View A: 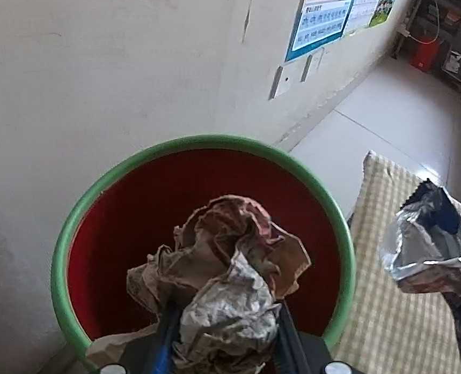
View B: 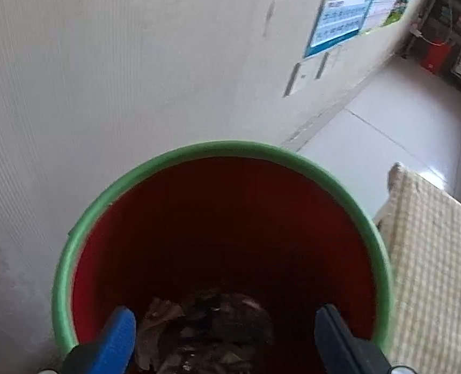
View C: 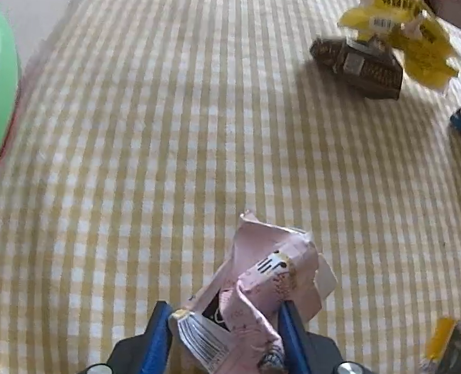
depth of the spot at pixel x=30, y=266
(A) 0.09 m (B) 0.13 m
B
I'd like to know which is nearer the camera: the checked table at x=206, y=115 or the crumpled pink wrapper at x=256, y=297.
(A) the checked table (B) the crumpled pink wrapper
B
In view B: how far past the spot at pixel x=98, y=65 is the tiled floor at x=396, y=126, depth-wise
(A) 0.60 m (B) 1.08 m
B
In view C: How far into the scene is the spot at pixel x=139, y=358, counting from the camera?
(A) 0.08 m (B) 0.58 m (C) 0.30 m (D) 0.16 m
A
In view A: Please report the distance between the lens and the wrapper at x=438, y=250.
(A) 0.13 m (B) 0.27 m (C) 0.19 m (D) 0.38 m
A
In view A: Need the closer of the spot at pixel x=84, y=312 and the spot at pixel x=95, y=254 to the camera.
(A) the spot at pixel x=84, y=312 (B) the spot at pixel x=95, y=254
A
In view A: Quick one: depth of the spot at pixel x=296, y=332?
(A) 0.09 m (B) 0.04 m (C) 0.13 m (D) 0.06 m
A
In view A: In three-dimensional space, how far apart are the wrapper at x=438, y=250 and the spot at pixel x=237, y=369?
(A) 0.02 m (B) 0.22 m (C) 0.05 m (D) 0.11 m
D
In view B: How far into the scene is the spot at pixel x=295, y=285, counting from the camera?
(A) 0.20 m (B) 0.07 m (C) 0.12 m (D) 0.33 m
D
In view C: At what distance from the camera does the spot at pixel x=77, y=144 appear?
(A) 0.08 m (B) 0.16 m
B
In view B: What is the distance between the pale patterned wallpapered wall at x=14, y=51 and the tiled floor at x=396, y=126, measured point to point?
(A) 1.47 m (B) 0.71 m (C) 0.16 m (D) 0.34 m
A
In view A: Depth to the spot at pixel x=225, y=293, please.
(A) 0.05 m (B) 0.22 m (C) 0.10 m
C
